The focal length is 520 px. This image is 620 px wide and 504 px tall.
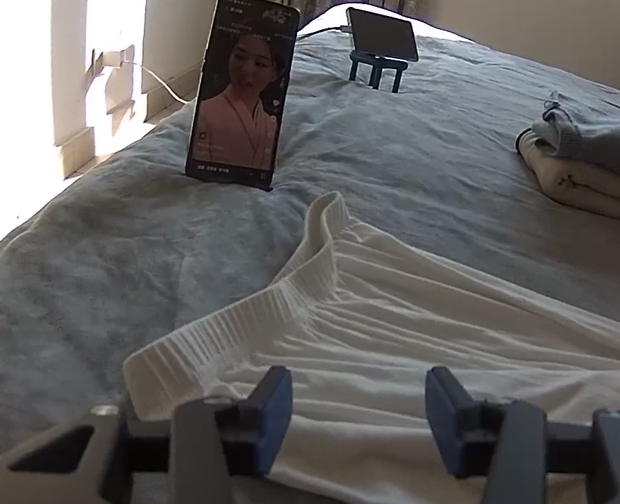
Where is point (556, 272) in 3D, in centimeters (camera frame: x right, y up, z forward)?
(20.5, -1.7, 40.1)

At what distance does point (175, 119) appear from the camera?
0.53 meters

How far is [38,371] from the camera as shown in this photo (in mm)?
209

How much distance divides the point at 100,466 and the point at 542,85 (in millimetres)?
1292

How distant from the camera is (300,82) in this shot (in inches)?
27.72

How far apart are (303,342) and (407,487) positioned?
0.303ft

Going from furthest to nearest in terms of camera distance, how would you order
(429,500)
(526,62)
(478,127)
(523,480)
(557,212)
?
(526,62)
(478,127)
(557,212)
(429,500)
(523,480)

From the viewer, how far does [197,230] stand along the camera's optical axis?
343mm

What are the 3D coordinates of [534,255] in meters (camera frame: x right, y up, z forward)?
(0.193, -0.003, 0.419)

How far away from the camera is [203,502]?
0.07 m

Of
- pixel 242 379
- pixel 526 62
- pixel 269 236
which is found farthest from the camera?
pixel 526 62

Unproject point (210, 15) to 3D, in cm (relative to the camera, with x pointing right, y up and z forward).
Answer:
(-44.2, 101.1, 205.0)

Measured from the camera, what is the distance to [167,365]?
203 mm

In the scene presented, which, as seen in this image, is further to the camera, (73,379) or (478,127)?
(478,127)

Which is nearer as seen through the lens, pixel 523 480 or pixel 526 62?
pixel 523 480

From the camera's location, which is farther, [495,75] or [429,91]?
[495,75]

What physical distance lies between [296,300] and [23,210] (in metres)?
1.15

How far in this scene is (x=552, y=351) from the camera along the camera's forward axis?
0.968 feet

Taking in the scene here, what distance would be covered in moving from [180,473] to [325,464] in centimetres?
13.8

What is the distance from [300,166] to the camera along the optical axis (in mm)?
480

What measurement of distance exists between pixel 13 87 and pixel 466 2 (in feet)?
6.97

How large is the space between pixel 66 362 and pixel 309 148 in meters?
0.35

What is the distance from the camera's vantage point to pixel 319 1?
2.34 m
